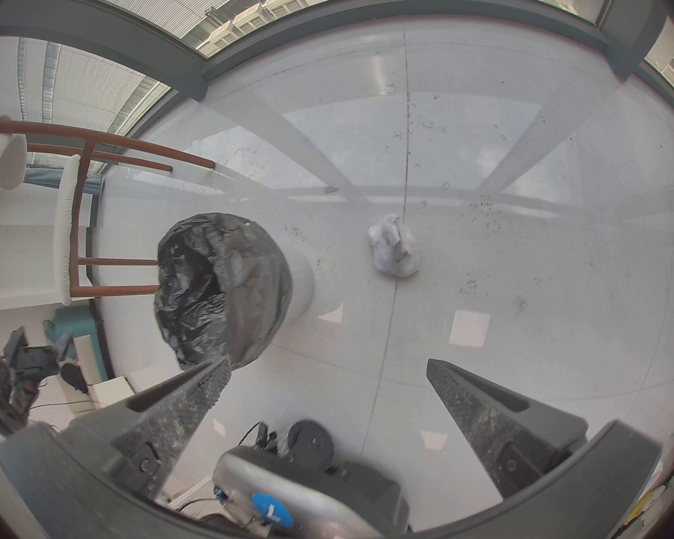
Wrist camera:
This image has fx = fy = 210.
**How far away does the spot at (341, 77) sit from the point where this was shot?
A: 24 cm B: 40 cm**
B

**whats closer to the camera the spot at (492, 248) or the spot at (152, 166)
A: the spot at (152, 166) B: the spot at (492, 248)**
B

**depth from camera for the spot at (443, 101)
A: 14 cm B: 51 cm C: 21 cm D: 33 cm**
D

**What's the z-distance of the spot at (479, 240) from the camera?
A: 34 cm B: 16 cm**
A

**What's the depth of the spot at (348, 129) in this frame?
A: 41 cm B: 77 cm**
A

